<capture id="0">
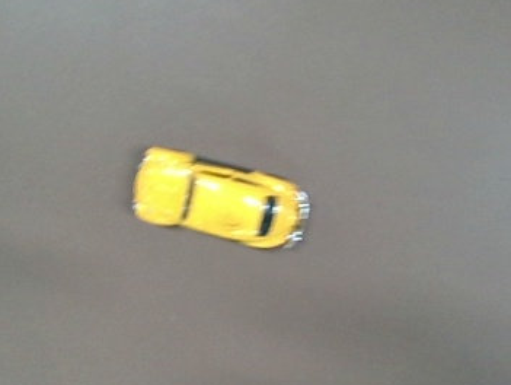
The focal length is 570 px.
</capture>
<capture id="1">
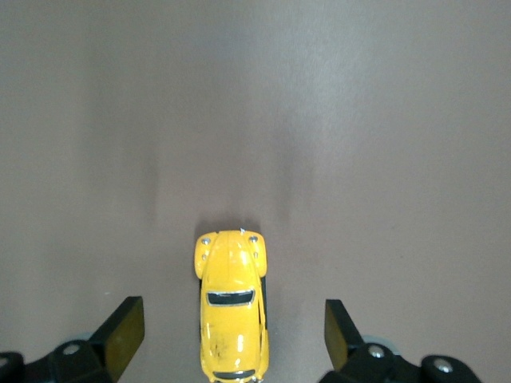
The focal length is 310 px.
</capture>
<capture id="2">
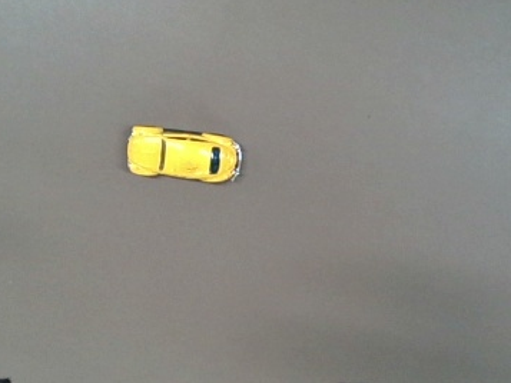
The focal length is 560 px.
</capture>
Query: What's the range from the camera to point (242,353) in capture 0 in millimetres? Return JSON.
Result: {"result_mm": 388}
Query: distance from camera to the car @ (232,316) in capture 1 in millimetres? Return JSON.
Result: {"result_mm": 184}
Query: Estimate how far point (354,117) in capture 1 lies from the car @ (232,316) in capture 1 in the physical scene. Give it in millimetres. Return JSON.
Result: {"result_mm": 158}
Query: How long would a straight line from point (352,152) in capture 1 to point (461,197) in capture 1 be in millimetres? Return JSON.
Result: {"result_mm": 88}
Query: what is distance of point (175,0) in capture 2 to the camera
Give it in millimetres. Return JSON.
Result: {"result_mm": 526}
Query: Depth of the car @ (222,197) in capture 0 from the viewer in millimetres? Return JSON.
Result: {"result_mm": 338}
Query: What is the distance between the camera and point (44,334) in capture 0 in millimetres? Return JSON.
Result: {"result_mm": 389}
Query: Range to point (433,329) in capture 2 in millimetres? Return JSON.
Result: {"result_mm": 587}
